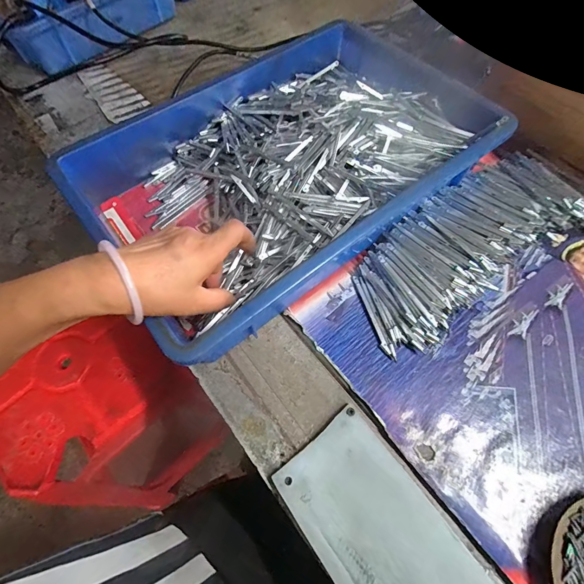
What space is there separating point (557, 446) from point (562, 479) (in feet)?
0.082

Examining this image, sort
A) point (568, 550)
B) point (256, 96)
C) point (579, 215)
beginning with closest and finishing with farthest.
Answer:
point (568, 550)
point (579, 215)
point (256, 96)

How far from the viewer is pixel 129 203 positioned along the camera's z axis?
413mm

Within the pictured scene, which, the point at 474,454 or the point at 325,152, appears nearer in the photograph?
the point at 474,454

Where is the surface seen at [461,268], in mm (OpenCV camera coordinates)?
(167, -24, 330)

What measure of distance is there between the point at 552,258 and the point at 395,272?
0.183 meters

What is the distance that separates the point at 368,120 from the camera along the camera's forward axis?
393 millimetres

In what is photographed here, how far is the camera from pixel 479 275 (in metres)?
0.335

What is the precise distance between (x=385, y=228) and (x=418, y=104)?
17.7 cm

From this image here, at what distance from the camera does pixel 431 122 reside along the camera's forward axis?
0.399m

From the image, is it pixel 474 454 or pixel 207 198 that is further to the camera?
pixel 207 198

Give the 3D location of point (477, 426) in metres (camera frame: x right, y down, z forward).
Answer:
(0.165, 0.119, 0.296)

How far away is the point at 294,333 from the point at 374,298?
0.092 meters

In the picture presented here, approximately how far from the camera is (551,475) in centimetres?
27.7

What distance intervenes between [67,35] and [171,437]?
749 millimetres

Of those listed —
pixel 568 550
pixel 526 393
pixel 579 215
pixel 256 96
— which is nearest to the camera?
pixel 568 550

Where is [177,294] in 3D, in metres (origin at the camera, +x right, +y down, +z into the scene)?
(-0.088, 0.002, 0.257)

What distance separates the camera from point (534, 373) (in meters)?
0.315

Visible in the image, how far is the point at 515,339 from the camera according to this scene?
1.087 feet

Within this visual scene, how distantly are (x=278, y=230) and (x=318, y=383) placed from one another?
0.159m

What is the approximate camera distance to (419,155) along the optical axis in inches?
15.12

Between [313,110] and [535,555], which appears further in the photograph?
[313,110]

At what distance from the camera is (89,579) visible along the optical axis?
24.2 centimetres
